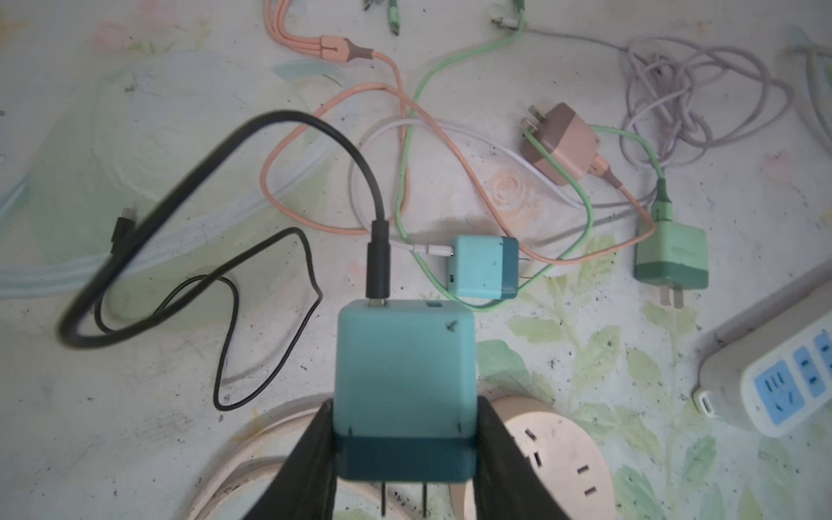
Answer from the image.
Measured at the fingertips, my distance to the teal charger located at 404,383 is 0.022 metres.
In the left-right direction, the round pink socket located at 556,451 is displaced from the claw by 0.098 metres to the right.
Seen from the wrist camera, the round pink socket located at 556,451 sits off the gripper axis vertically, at 0.104 metres down.
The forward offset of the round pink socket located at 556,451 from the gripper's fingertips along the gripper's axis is 0.051 metres.
